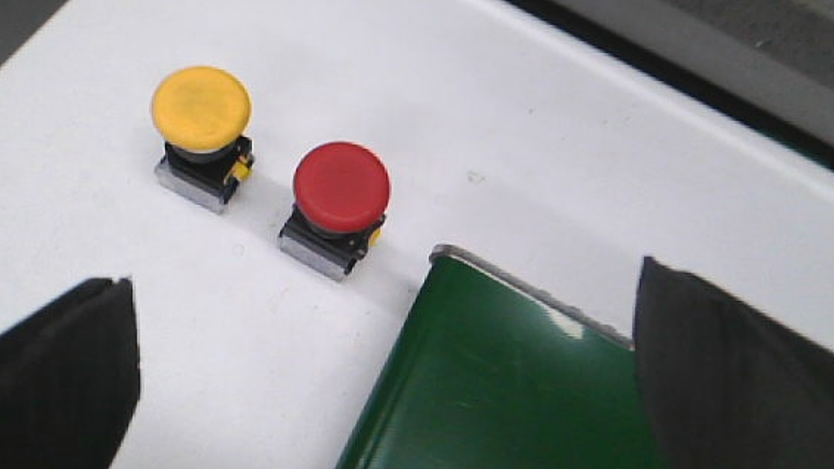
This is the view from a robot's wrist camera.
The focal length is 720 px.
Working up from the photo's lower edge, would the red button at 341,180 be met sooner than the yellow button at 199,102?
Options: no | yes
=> yes
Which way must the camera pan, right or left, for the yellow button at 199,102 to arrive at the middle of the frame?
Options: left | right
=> left
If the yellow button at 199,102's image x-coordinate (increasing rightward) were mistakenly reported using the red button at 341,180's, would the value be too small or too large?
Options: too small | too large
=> too large
